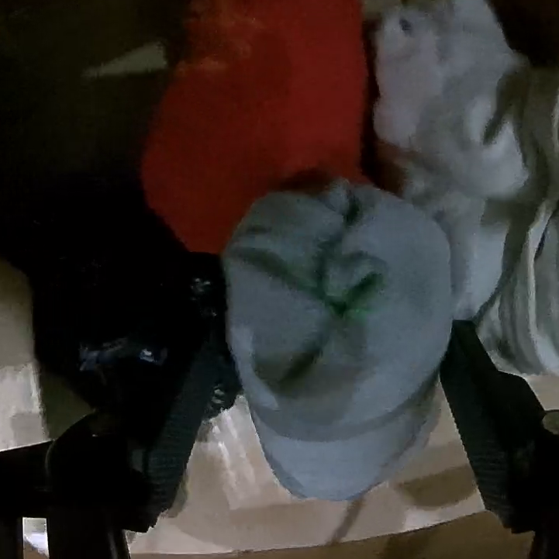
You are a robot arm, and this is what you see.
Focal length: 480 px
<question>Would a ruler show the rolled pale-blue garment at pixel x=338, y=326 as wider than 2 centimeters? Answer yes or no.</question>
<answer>yes</answer>
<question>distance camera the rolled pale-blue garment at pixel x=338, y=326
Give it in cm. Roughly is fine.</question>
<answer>8 centimeters</answer>
